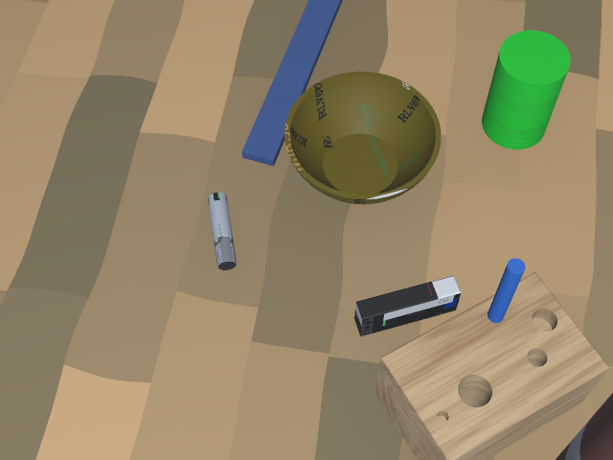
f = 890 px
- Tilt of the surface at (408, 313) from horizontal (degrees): 90 degrees
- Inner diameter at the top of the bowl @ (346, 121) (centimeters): 7.9 cm
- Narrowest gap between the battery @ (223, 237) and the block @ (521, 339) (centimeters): 10.0 cm
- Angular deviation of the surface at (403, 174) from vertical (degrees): 38 degrees
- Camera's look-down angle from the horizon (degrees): 60 degrees
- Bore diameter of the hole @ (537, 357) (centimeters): 0.9 cm
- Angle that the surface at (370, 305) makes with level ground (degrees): 1 degree
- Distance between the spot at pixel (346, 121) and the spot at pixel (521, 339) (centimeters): 17.5 cm
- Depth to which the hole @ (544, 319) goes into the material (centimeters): 1.1 cm
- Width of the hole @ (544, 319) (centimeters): 1.2 cm
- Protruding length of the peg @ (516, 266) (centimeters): 5.0 cm
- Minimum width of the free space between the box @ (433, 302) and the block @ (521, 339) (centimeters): 1.7 cm
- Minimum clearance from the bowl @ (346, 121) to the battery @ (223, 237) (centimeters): 4.3 cm
